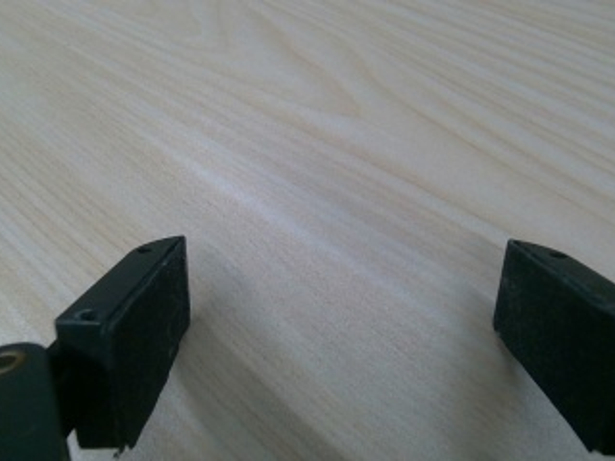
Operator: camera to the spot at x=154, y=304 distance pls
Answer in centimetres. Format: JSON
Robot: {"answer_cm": 7.1}
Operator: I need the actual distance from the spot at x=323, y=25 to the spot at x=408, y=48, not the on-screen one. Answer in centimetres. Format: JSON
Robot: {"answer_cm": 3.4}
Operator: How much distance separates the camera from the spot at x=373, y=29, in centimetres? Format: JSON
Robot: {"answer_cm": 16.0}
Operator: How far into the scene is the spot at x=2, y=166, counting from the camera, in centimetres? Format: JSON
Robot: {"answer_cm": 12.8}
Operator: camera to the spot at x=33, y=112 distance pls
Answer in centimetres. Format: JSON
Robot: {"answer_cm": 13.9}
